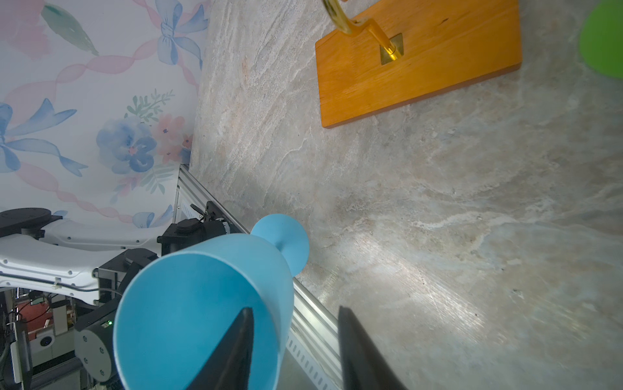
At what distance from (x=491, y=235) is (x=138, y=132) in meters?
0.765

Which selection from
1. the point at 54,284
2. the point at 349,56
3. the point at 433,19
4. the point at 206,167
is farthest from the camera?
the point at 206,167

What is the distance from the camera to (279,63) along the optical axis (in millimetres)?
407

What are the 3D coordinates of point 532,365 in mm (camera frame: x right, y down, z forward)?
(233, 155, 213)

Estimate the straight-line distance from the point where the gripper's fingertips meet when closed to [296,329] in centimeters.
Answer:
37.6

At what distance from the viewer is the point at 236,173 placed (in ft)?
1.712

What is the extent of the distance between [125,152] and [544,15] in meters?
0.799

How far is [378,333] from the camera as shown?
0.314 m

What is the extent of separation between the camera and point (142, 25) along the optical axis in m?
0.515

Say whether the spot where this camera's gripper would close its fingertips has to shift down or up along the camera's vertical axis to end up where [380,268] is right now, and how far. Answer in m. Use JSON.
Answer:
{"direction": "down", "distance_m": 0.046}

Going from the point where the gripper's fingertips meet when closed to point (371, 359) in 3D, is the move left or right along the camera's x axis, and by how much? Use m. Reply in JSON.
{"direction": "right", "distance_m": 0.025}

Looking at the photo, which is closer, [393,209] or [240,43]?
[393,209]

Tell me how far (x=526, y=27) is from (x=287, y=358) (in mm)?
557

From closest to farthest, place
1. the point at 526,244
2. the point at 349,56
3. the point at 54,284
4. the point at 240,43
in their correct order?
1. the point at 526,244
2. the point at 349,56
3. the point at 54,284
4. the point at 240,43

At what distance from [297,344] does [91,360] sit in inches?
12.00

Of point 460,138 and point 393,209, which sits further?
point 393,209

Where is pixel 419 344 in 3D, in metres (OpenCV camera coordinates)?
(0.161, 0.179, 0.279)

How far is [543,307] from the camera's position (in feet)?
0.676

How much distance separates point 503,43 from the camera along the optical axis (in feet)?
0.652

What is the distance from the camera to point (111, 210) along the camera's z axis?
2.104ft

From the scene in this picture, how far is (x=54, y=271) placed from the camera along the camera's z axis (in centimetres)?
31.0

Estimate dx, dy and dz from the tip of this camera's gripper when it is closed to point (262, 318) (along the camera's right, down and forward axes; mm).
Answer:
(-17, 12, 24)

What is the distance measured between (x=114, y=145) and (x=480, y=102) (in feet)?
2.476

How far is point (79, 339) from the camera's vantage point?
0.782 ft

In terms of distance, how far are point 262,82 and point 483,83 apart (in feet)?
1.159

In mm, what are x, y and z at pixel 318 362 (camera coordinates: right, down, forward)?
(43, 277, 385)

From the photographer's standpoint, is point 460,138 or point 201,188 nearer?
point 460,138
